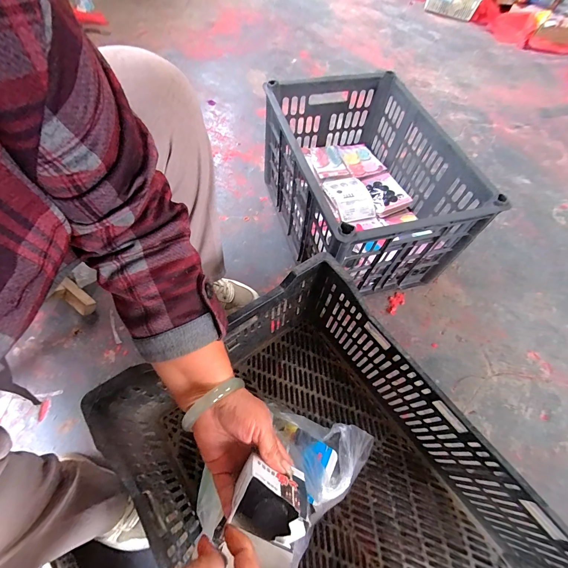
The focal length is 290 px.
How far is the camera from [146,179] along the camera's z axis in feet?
0.799

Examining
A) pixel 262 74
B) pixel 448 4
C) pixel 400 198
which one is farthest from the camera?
pixel 448 4

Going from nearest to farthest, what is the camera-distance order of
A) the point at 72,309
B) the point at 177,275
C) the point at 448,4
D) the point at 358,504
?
the point at 177,275 < the point at 358,504 < the point at 72,309 < the point at 448,4

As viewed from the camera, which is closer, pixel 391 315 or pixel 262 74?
pixel 391 315

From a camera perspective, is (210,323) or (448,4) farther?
(448,4)

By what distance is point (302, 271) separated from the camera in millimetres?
458

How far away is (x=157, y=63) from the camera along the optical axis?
0.994 ft

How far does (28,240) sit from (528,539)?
665mm

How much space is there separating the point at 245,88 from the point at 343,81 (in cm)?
66.6

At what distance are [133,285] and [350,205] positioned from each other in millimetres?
552

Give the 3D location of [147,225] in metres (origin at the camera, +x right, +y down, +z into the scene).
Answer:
(-0.127, -0.054, 0.272)

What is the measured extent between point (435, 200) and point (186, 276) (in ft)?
1.968

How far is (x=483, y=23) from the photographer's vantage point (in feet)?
4.599

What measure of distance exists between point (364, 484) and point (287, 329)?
0.314 metres

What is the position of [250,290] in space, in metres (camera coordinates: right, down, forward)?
(-0.077, 0.016, 0.670)

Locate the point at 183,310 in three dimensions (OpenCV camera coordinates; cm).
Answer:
(-10.0, 2.6, 29.2)

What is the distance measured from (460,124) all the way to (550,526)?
3.936ft

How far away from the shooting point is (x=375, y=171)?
2.558ft

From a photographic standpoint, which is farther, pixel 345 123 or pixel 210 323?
pixel 345 123

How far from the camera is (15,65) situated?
5.18 inches

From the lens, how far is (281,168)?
2.372 ft

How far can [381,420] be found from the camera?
0.566 metres

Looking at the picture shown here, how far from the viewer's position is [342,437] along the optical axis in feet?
1.307
